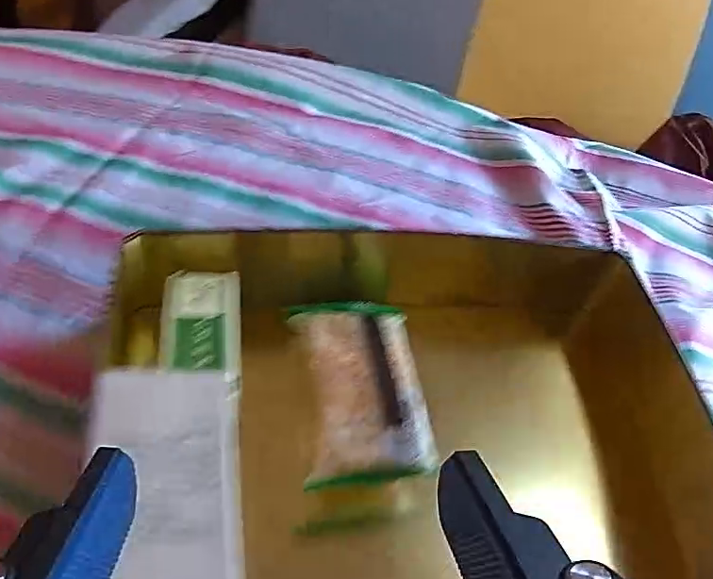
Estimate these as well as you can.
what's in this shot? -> An open gold-coloured box on a striped cloth, holding a small packet with green ends and some white packaging, with two gripper fingers at the bottom.
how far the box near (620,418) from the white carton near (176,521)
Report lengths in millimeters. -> 246 millimeters
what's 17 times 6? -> 17 times 6 is 102.
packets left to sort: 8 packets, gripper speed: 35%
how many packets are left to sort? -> There are 8 packets left to sort.
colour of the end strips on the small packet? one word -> Green
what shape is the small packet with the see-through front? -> It's roughly rectangular.
